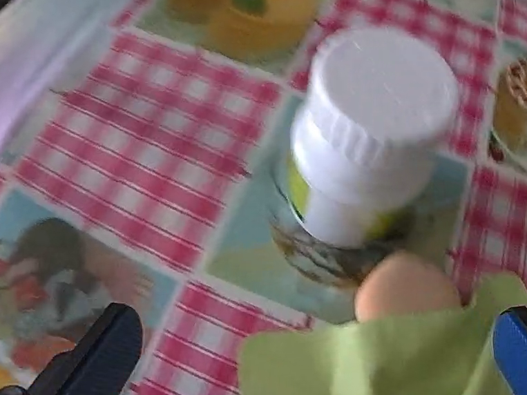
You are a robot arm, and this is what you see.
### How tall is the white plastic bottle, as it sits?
It's 9.8 cm tall.

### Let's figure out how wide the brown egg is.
2.9 cm

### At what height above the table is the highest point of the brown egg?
Its top is 1.6 cm up.

